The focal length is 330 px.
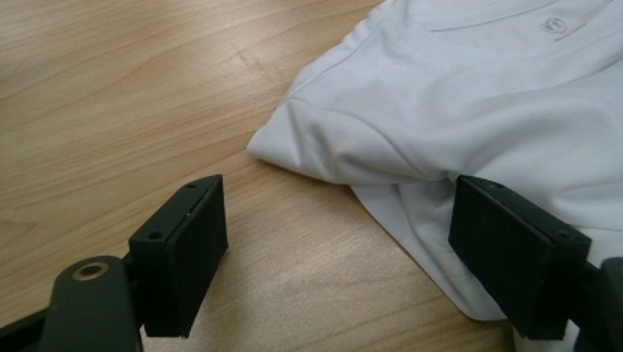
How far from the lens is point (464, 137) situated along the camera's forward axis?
3.65 inches

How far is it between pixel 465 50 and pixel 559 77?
3.6cm

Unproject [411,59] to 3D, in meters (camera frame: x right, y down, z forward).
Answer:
(0.039, -0.046, 0.128)

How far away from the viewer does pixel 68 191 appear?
0.114m

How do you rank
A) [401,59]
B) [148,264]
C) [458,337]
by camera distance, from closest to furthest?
[148,264] < [458,337] < [401,59]

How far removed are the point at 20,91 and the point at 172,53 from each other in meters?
0.065

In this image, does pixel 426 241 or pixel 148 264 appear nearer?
pixel 148 264

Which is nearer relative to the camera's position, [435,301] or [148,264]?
[148,264]

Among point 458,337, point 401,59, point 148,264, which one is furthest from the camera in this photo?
point 401,59

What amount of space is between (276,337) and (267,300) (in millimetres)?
11

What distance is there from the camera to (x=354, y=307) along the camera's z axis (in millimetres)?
96

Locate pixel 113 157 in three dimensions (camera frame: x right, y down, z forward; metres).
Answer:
(-0.074, -0.007, 0.122)

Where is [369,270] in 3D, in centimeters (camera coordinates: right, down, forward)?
(1.8, 2.9, 10.2)

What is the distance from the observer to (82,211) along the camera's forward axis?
0.111 metres

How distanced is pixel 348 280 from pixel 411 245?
2.2 centimetres

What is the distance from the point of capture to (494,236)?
0.076 metres

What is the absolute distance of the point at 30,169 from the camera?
0.390ft

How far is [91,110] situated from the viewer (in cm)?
13.4

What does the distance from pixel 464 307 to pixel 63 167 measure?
14.4 cm

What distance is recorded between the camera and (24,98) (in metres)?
0.137

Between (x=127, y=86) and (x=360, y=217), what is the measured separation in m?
0.115

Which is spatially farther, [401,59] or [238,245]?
[401,59]

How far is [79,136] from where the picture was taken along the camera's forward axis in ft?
0.416
